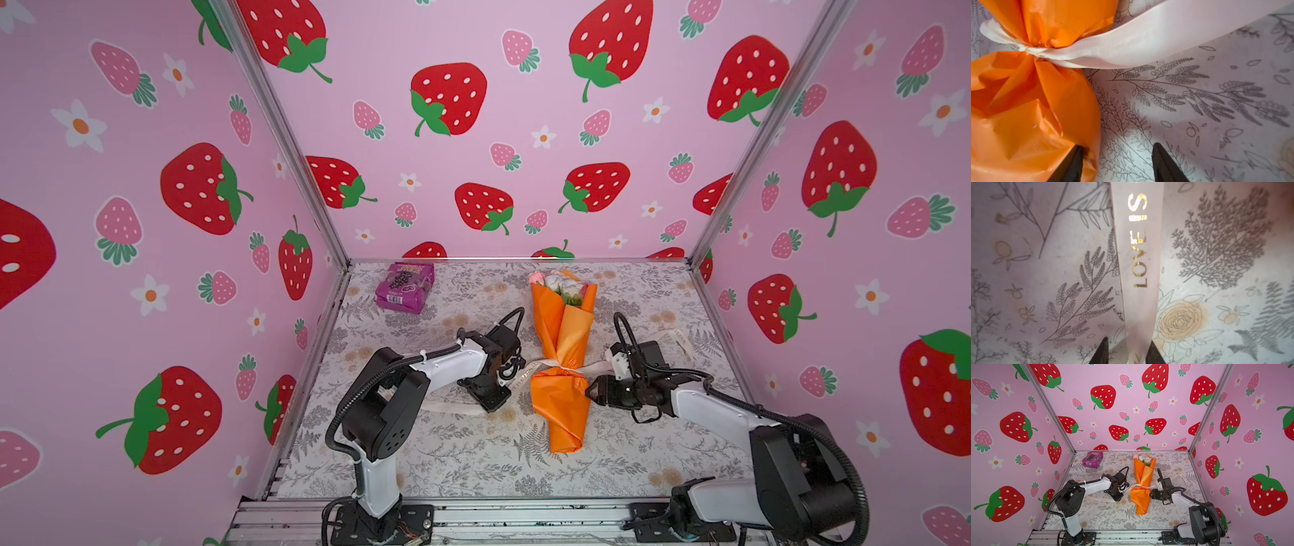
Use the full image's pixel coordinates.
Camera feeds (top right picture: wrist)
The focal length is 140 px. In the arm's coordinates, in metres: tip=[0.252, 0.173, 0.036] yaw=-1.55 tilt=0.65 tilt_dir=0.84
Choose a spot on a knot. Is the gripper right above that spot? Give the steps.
Knot: pixel (1035, 51)
Spot straight below the gripper: (1131, 135)
Error right in the image ≈ -0.057 m
Error up in the image ≈ 0.066 m
Image right, in the arm's axes = (cos(yaw), sin(yaw)) = (cos(-1.55), sin(-1.55)) = (0.021, -1.000)
Image up, in the arm's axes = (-sin(yaw), cos(yaw)) = (1.000, 0.021)
Move = error right × image right + error up × image up = -0.057 × (0.021, -1.000) + 0.066 × (1.000, 0.021) = (0.065, 0.058) m
Goal = tip + move = (0.252, 0.173) + (0.065, 0.058) = (0.317, 0.231) m
Distance to move = √(0.065² + 0.058²) = 0.087 m
Lined up (within 0.02 m)? 0.087 ≥ 0.02, so no
